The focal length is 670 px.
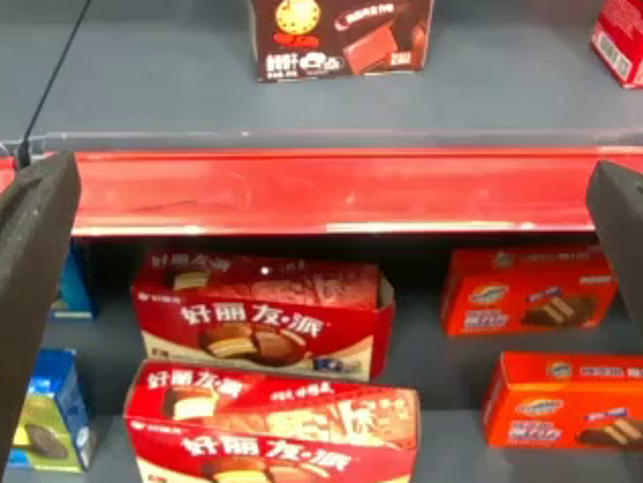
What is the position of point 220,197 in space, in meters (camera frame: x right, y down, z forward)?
(-0.054, -0.024, 0.350)

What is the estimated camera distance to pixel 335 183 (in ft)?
1.166

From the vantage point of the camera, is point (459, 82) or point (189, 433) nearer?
point (459, 82)

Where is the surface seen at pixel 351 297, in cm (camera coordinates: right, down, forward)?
(2.6, 4.9, 61.0)

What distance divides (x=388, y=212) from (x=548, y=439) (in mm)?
383

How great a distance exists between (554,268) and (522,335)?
9.4cm

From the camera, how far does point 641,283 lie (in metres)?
0.110

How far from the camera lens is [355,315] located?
0.608 meters

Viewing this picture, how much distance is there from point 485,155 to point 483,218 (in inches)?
1.49

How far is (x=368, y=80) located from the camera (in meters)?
0.382

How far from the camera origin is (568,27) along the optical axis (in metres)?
0.430

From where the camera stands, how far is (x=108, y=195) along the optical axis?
0.337 metres

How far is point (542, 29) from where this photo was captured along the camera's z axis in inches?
16.91

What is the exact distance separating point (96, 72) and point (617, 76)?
0.990 ft

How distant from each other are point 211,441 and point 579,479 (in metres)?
0.335

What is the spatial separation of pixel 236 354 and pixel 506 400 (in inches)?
9.86

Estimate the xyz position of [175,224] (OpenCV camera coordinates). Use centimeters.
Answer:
(-7.9, -1.0, 35.2)

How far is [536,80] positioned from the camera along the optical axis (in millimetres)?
386

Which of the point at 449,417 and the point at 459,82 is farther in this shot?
the point at 449,417

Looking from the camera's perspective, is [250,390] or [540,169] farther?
[250,390]

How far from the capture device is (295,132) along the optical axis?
343 millimetres
